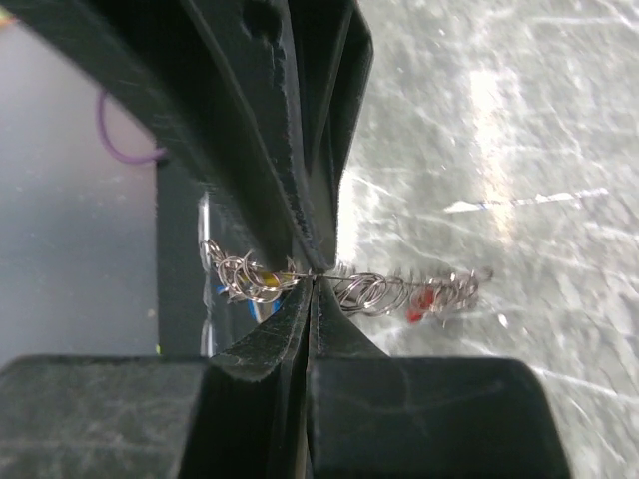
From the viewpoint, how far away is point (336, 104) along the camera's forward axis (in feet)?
0.415

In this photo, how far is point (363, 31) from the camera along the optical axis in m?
0.125

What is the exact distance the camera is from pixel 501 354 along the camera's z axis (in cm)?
27.6

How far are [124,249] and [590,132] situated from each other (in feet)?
1.327

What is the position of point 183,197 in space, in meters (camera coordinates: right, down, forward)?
(-0.133, -0.037, 0.362)

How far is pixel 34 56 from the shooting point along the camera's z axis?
0.448 metres

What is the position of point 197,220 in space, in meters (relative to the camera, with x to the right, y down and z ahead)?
(-0.117, -0.016, 0.355)

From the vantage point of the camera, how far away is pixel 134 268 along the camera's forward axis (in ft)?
1.205

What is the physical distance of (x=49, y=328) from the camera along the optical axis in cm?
38.7

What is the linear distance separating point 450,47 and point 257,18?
0.944ft

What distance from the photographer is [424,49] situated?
1.059ft

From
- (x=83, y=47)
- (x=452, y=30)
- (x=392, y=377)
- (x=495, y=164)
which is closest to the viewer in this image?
(x=392, y=377)

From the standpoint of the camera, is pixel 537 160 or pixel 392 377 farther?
pixel 537 160

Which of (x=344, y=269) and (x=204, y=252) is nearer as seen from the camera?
(x=344, y=269)

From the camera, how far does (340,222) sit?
1.058ft

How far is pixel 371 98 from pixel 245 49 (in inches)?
10.45

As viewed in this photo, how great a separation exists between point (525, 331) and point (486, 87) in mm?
186

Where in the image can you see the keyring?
(369, 291)
